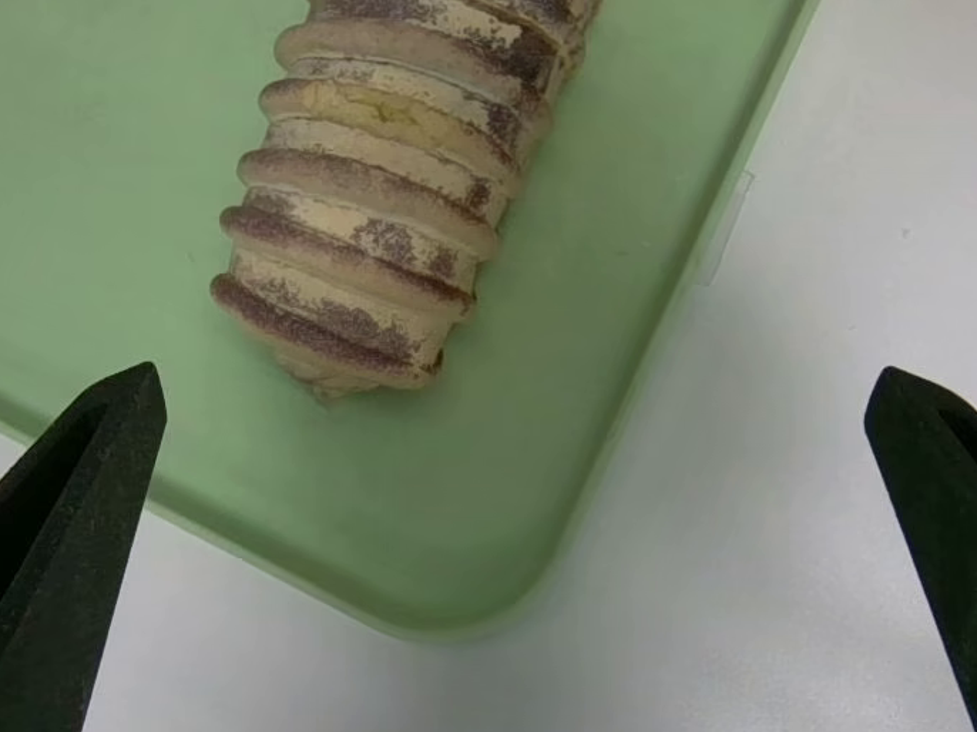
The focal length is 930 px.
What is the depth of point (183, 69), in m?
0.260
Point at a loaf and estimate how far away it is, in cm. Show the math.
Pixel: (395, 164)
Opposite edges: (262, 91), (523, 175)
Size in pixels = sqrt((523 - 262)**2 + (175 - 91)**2) = 274 px
Actual size ~ 6.3 cm
Distance = focal length * actual size / size in pixels = 930 * 6.3 / 274 = 21.4 cm
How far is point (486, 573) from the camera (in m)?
0.230
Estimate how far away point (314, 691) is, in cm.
23.6
